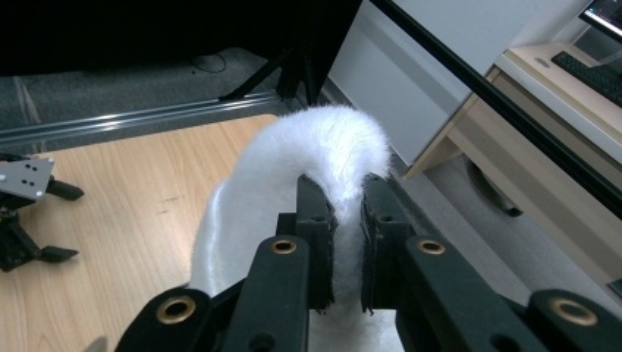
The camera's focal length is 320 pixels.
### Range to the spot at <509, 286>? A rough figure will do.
about 1.41 m

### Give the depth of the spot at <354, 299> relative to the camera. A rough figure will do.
about 0.09 m

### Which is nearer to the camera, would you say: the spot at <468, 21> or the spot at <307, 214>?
the spot at <307, 214>

